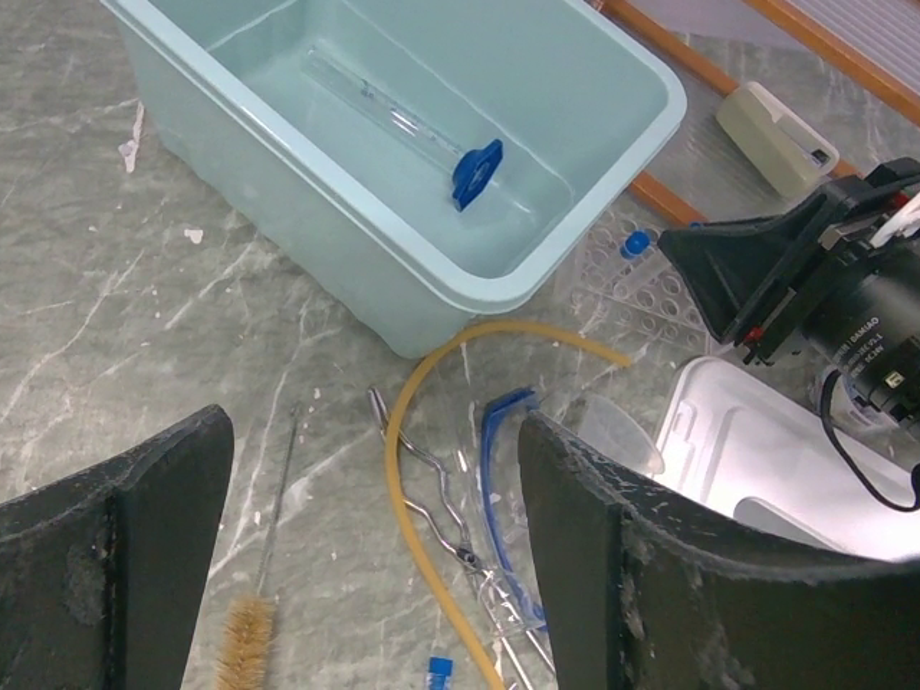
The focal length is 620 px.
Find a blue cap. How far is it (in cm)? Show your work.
Location: (479, 164)
Opposite edges: (452, 197), (499, 141)
Apparent size = √((499 − 452)² + (197 − 141)²) = 73 px
Physical size ≈ 5.0 cm
Depth = focal length × physical size ÷ apparent size = 620 × 5.0 ÷ 73 = 42.5 cm
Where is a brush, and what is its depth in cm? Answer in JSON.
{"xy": [250, 614], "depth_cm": 32.1}
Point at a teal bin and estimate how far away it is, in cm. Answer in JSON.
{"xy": [516, 72], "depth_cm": 41.2}
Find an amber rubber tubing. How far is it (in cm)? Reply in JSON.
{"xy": [496, 327], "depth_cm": 43.1}
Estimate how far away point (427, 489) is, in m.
0.380
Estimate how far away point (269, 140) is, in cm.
28.5
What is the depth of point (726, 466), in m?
0.416
